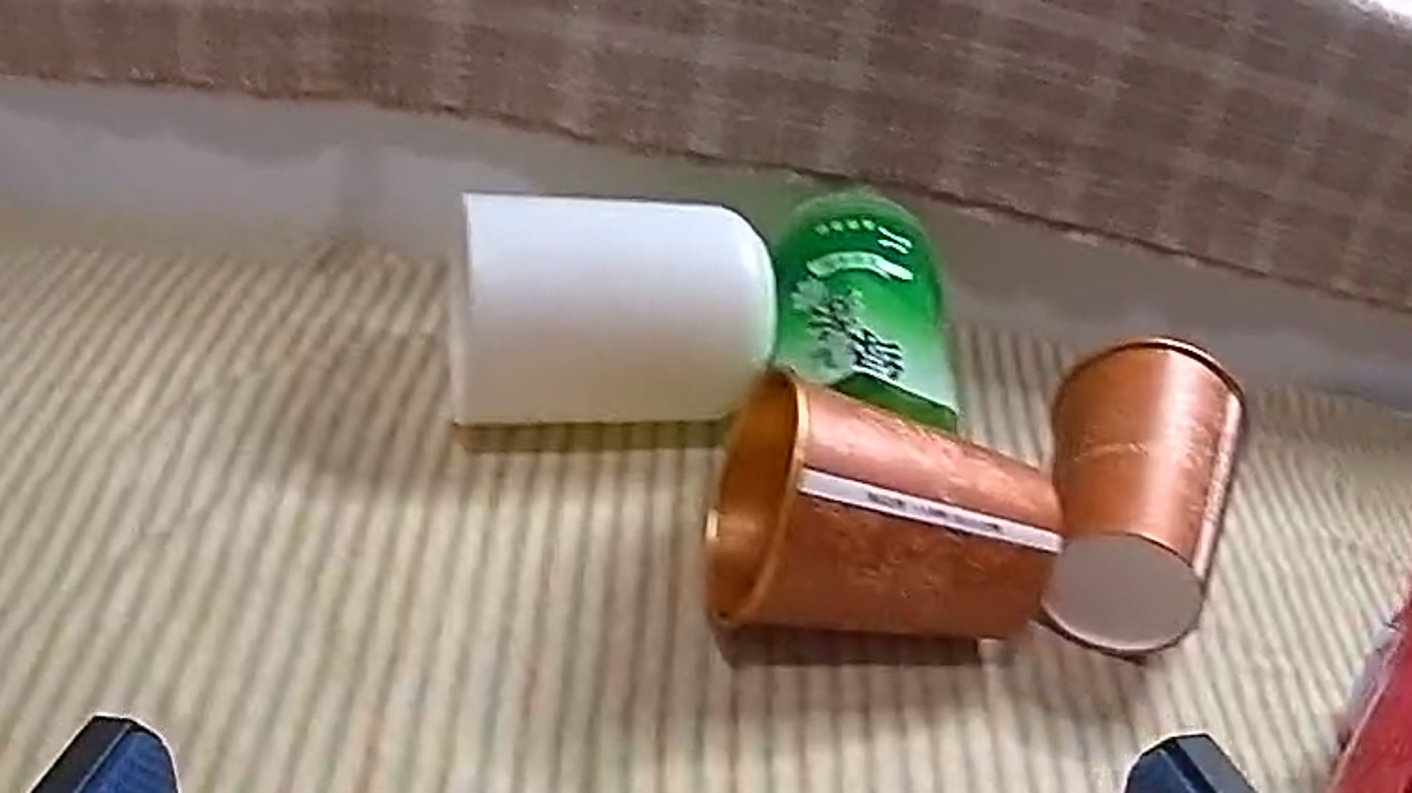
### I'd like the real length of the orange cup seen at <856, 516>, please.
103 millimeters

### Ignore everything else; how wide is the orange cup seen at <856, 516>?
58 millimeters

